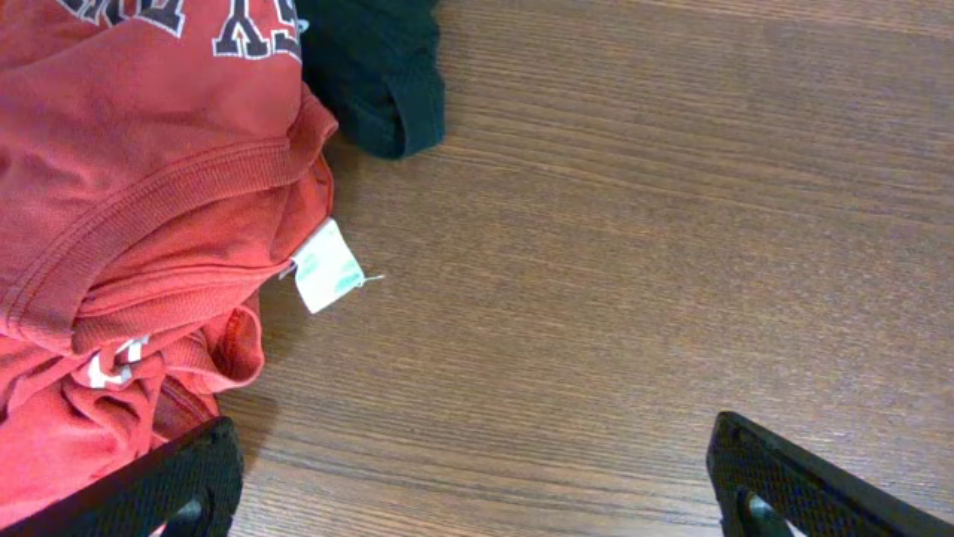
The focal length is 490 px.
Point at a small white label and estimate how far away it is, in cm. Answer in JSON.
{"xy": [330, 275], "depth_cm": 24.3}
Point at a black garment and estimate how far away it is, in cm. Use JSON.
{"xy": [368, 38], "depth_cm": 23.4}
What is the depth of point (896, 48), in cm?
24.8
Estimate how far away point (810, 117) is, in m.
0.24
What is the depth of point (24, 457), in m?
0.18
